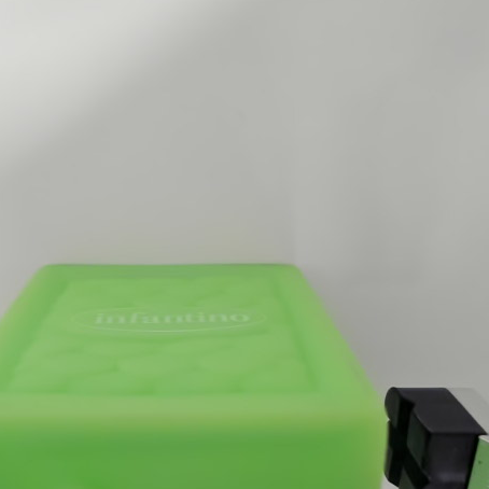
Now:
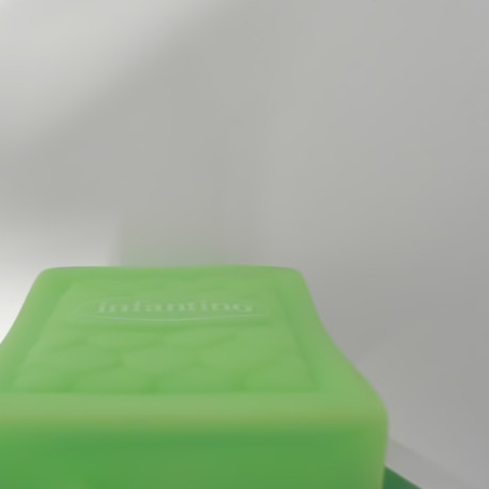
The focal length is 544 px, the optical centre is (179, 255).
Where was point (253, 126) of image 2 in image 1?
[262, 123]
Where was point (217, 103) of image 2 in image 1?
[218, 96]
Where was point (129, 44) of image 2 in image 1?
[110, 23]
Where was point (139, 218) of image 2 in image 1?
[124, 233]
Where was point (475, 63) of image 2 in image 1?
out of view
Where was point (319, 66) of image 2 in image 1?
[343, 49]
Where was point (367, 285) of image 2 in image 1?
[397, 314]
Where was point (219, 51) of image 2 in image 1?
[220, 31]
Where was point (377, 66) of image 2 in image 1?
[414, 49]
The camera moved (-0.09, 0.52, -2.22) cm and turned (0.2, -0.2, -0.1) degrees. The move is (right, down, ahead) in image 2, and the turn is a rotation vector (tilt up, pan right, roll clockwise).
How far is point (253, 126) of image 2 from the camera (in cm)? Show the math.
Same point in image 1: (262, 123)
Lens distortion: small
Without the rotation = (262, 123) rotated by (-0.2, 0.2, 0.1) degrees = (264, 125)
Shift in x = 264 - 253 = 11 px
Pixels from centre = 264 - 179 = 85 px
Depth = (focal length * move right - pixels from centre * move ahead) / shift = (544 * (-0.09) - 85 * (-2.22)) / 11 = (-48.96 - (-188.7)) / 11 = 139.74 / 11 = 12.7 cm
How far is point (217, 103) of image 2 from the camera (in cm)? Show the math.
Same point in image 1: (218, 96)
Lens distortion: small
Without the rotation = (218, 96) rotated by (-0.2, 0.2, 0.1) degrees = (220, 98)
Shift in y = 98 - 103 = -5 px, too small to triangulate
Depth ~ 12.5 cm
